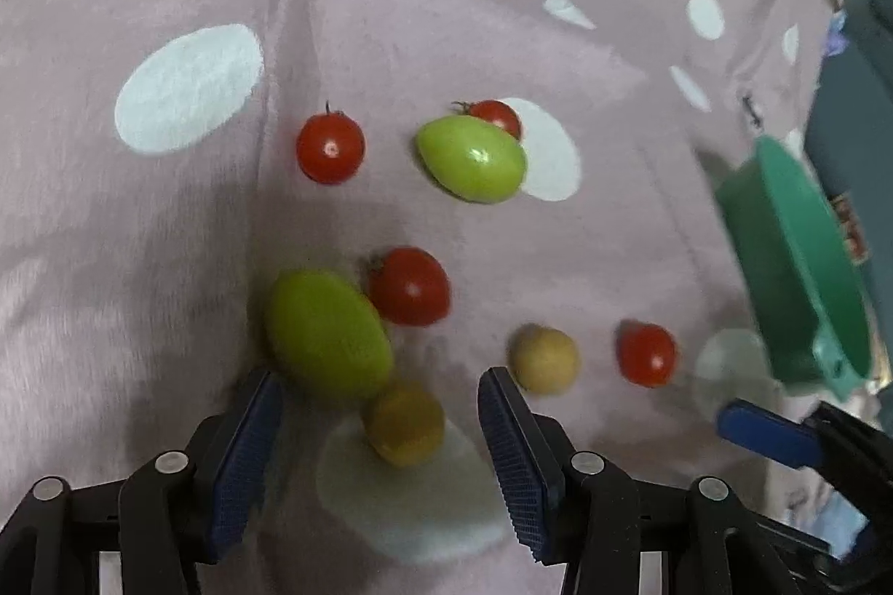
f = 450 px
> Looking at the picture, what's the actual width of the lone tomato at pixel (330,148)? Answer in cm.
2.7 cm
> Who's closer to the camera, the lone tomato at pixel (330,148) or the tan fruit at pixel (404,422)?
the tan fruit
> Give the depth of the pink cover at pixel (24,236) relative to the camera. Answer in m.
0.122 m
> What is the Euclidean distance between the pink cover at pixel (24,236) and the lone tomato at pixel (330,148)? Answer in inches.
4.8 in
